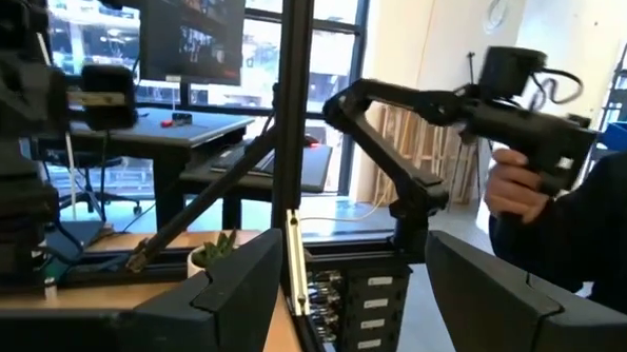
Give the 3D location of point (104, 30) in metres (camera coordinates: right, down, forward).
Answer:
(-1.667, -1.166, 2.771)

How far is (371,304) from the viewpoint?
0.600 meters

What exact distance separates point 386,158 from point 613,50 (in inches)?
106.99

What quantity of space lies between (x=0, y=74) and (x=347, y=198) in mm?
3389

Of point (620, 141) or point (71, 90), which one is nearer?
point (71, 90)

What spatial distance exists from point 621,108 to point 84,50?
4469 millimetres

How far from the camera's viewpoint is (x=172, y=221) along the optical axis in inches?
19.32

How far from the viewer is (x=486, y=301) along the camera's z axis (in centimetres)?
7.2

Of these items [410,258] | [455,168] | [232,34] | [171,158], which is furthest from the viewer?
[455,168]

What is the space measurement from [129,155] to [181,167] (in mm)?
125

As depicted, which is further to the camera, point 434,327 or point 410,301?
point 410,301

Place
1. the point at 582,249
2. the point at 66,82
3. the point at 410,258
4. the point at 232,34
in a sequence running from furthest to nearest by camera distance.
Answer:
the point at 232,34, the point at 410,258, the point at 582,249, the point at 66,82

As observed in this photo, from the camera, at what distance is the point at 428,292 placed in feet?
6.732

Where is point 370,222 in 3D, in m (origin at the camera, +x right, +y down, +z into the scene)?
(0.506, 0.416, 3.005)

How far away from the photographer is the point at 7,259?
43.9cm

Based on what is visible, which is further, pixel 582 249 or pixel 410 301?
pixel 410 301

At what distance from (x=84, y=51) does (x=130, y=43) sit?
351 mm

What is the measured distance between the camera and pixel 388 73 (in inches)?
126.73

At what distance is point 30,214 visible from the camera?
1.436ft

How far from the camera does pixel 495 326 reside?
0.069 metres

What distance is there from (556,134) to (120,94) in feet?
1.447

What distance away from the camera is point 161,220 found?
2.897ft

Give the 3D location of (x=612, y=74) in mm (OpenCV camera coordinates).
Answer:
(2114, -719, 2353)
